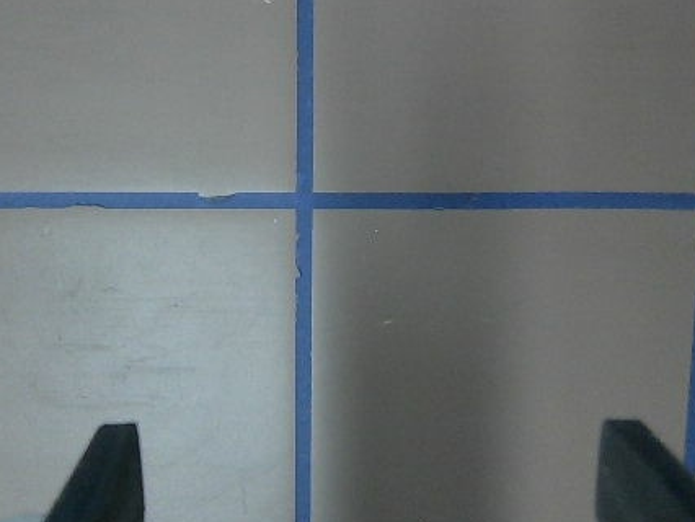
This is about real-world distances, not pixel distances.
d(pixel (429, 119), pixel (242, 131)): 110 mm
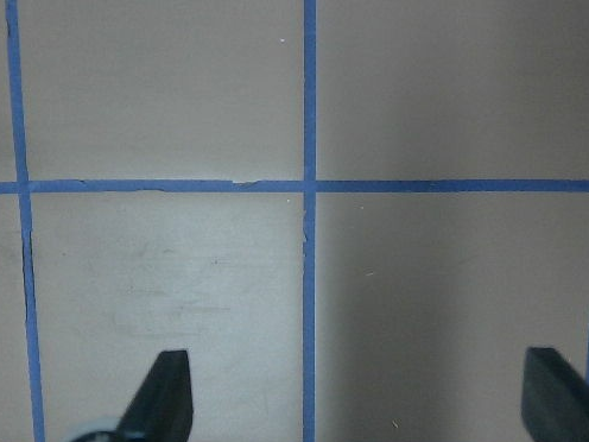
d(pixel (233, 405), pixel (120, 0)): 345 mm
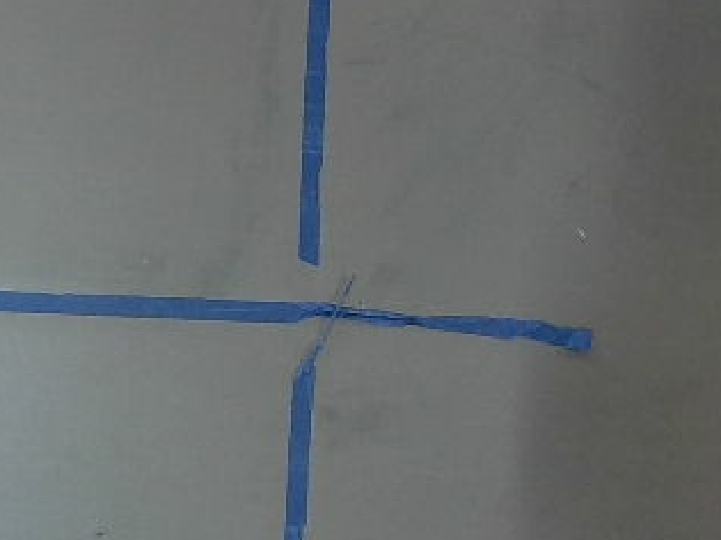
d(pixel (177, 525), pixel (484, 424)): 153 mm
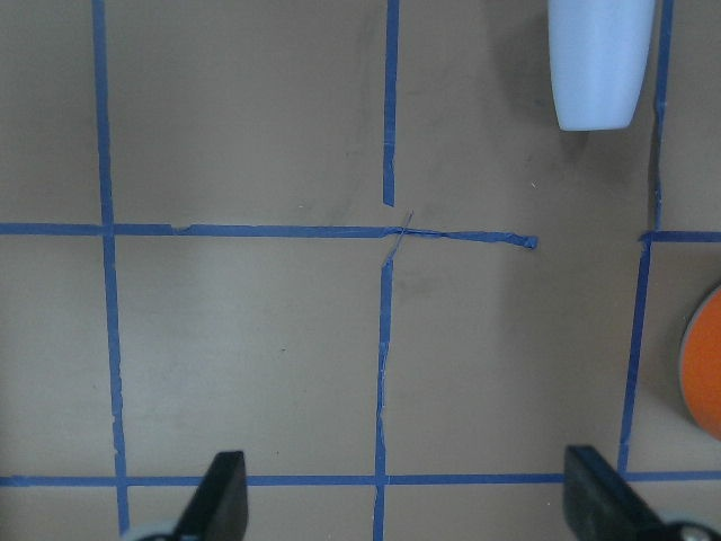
d(pixel (344, 25), pixel (141, 479)): 449 mm
